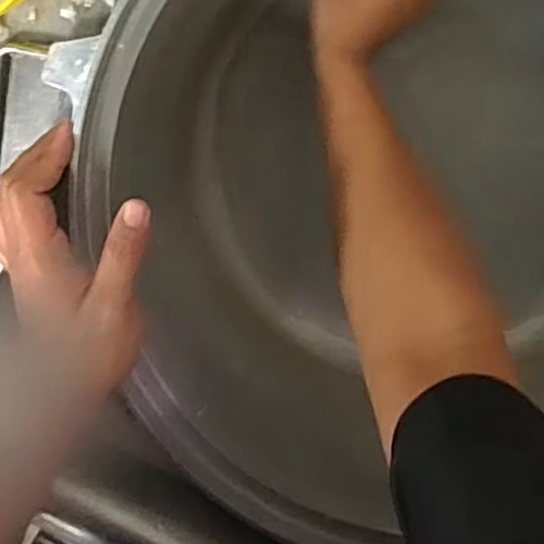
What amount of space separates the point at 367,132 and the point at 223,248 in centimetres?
19.0

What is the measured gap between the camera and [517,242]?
0.65 metres

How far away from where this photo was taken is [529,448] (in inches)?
14.49

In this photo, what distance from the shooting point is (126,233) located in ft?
1.30

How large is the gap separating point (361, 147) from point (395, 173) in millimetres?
32

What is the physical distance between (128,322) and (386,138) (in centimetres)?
21.2

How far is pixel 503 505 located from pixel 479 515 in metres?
0.01

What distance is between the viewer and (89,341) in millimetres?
392

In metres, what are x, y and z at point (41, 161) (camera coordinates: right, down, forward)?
(-0.133, -0.068, 0.388)

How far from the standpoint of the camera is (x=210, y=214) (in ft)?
1.93

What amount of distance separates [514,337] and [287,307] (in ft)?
0.73

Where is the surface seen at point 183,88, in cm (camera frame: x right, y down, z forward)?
(-6.9, -14.8, 50.5)

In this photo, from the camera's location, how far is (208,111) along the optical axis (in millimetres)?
570

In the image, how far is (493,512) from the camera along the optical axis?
32.7 centimetres

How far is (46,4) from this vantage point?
405mm

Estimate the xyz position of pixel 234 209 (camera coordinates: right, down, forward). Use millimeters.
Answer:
(-33, -64, 621)

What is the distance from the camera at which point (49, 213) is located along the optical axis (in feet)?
1.29

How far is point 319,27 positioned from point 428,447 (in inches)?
12.07
